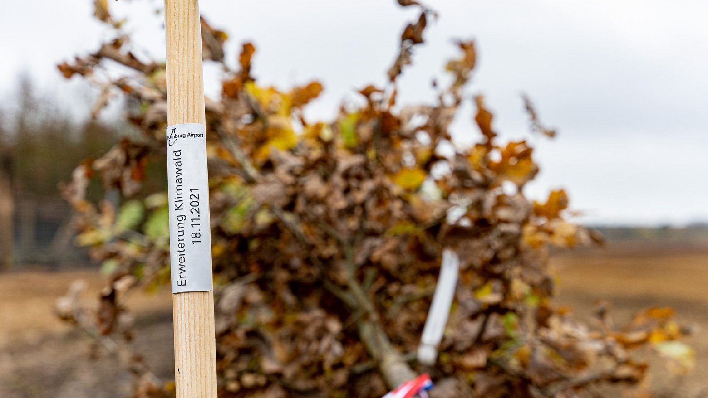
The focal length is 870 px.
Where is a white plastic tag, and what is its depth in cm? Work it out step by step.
Location: (188, 208)
Edges: (185, 124), (191, 290)
Apparent span = √((191 - 185)² + (290 - 124)²) = 166 px
True span ≈ 18.4 cm
Depth = focal length · true span / apparent span = 870 · 18.4 / 166 = 96.4 cm
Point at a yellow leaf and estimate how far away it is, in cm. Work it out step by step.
Location: (677, 353)
Edges: (656, 343), (695, 363)
Apparent span = √((695 - 656)² + (363 - 343)²) = 44 px
True span ≈ 7.8 cm
Depth = focal length · true span / apparent span = 870 · 7.8 / 44 = 154.2 cm
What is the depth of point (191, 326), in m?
0.959
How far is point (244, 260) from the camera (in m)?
1.695
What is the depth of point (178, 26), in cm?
98.1
